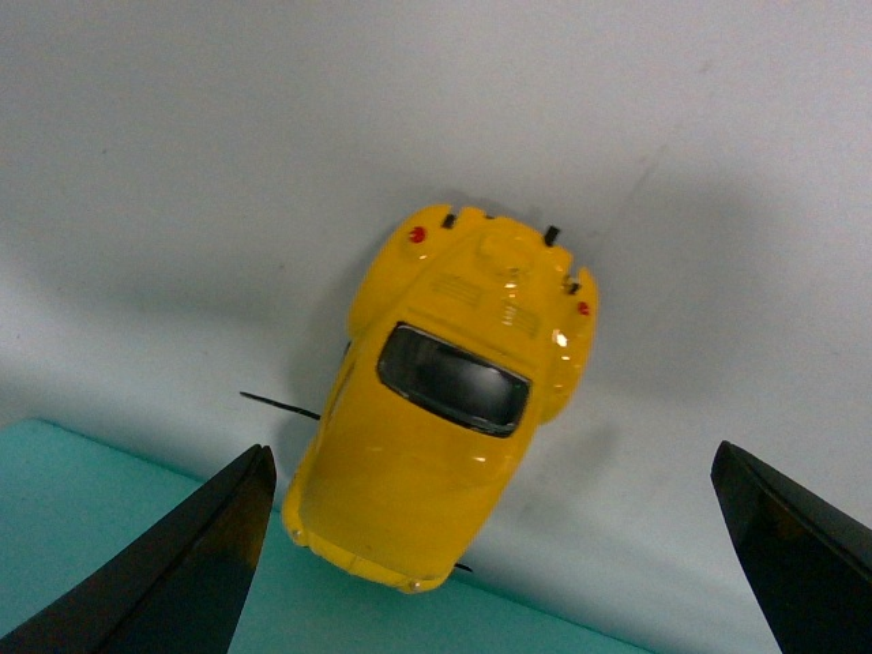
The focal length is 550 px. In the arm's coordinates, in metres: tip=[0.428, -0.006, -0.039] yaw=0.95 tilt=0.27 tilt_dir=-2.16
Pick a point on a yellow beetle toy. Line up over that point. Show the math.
Yellow beetle toy: pixel (450, 410)
Spot straight below the gripper: (483, 449)
Error right in the image ≈ -0.006 m
Error up in the image ≈ 0.013 m
Image right, in the arm's axes = (cos(yaw), sin(yaw)) = (cos(0.95), sin(0.95)) = (0.582, 0.813)
Image up, in the arm's axes = (-sin(yaw), cos(yaw)) = (-0.813, 0.582)
Move = error right · image right + error up · image up = -0.006 · (0.582, 0.813) + 0.013 · (-0.813, 0.582) = (-0.014, 0.003) m
New position = tip + move = (0.428, -0.006) + (-0.014, 0.003) = (0.414, -0.003) m
Length of the move = √((-0.014)² + 0.003²) = 0.014 m
Lined up before moving (within 0.02 m)? 0.014 < 0.02, so yes
